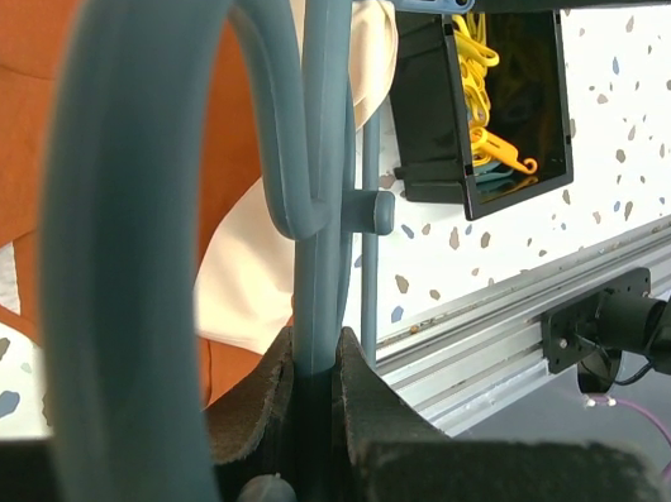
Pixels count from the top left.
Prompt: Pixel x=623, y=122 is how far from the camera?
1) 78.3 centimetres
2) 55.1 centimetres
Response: 2

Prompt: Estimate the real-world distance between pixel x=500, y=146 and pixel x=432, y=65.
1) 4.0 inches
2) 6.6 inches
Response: 1

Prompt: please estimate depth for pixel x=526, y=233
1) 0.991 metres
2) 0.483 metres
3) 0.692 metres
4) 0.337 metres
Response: 2

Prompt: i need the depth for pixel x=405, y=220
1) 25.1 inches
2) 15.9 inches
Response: 2

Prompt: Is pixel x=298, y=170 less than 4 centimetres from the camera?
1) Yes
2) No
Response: 2

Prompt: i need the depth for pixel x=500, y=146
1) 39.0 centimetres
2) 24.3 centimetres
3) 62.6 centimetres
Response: 1

